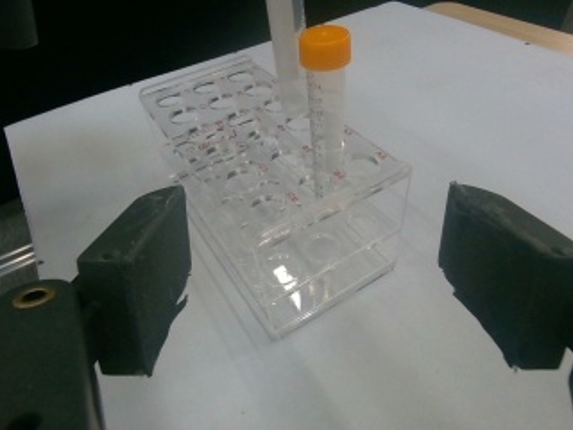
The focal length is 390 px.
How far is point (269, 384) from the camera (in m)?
0.18
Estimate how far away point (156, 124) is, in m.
0.22
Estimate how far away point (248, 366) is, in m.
0.19
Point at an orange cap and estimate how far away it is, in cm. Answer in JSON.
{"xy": [326, 40], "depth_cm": 15.1}
